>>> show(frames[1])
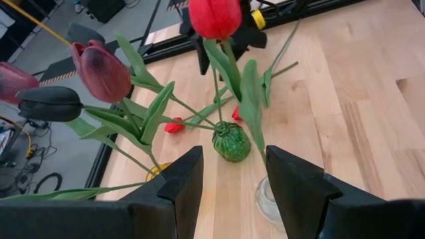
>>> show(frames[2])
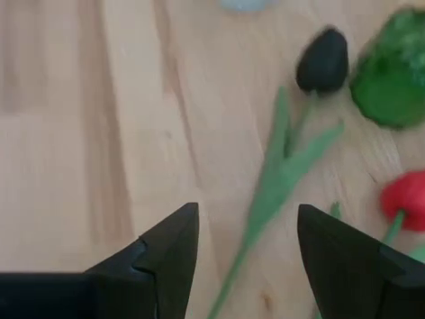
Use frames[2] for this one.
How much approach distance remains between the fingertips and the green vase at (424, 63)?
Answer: Roughly 0.07 m ahead of the tips.
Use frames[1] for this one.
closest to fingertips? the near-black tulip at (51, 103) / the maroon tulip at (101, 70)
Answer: Closest is the maroon tulip.
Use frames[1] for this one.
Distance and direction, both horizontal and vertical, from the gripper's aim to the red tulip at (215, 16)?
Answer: Needs 0.01 m to the left and 0.07 m up to point at the red tulip at (215, 16).
